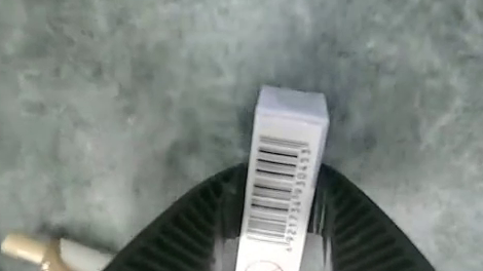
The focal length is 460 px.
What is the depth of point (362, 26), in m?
0.106
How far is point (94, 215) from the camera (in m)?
0.131
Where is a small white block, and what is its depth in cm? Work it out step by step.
Position in the image: (289, 134)
Edges: (244, 200), (309, 210)
Apparent span = √((309 − 244)² + (210 − 200)²) = 66 px
Physical span ≈ 1.6 cm
Depth = focal length × physical span / apparent span = 460 × 1.6 / 66 = 11.2 cm
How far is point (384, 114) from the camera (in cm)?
11.5
